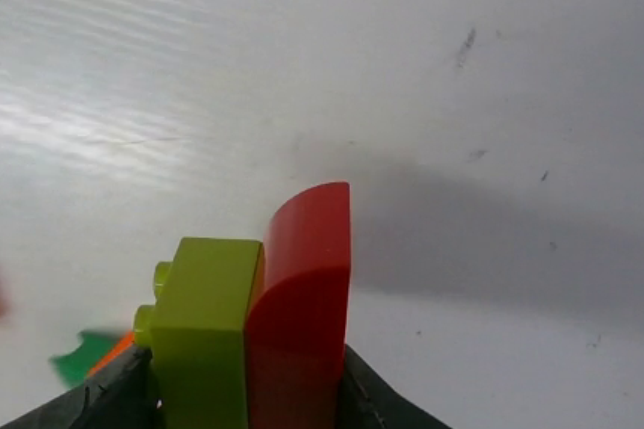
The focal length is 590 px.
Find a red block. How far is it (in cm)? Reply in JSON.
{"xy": [296, 325], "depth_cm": 11.3}
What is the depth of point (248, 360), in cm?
12.0
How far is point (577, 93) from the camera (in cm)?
15.5
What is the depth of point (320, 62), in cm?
16.1
